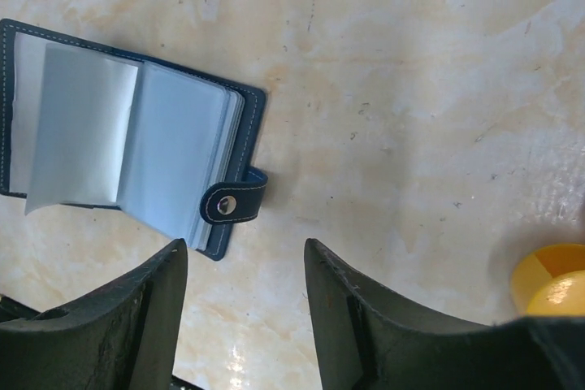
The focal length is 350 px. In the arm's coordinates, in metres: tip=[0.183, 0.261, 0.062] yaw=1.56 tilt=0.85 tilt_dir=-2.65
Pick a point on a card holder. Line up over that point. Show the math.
Card holder: at (232, 199)
Going straight down, the gripper lands at: (290, 223)
Offset right in the image ≈ -0.016 m
Offset up in the image ≈ 0.016 m
Image right, in the arm's axes = (cos(yaw), sin(yaw)) = (cos(1.56), sin(1.56)) = (0.011, 1.000)
Image up, in the arm's axes = (-sin(yaw), cos(yaw)) = (-1.000, 0.011)
Move = offset right × image right + offset up × image up = -0.016 × (0.011, 1.000) + 0.016 × (-1.000, 0.011) = (-0.016, -0.016) m
New position = tip + move = (0.183, 0.261) + (-0.016, -0.016) = (0.167, 0.245) m
Length of the move = √((-0.016)² + (-0.016)²) = 0.023 m
Lined up already (within 0.02 m)? 0.023 ≥ 0.02, so no
